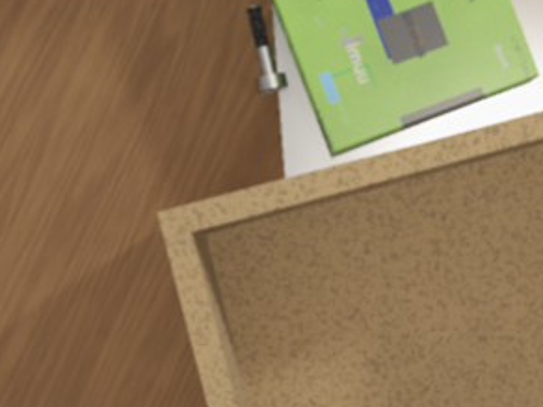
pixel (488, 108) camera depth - 22 in
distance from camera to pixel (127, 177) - 22 in
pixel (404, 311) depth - 22 in
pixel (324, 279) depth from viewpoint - 22 in
